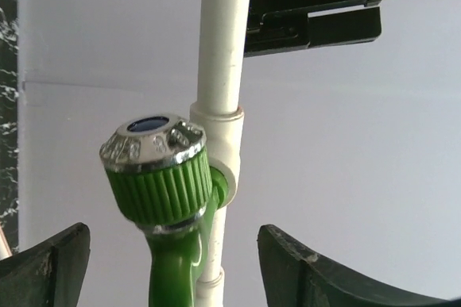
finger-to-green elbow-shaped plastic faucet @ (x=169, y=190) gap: 3.8 cm
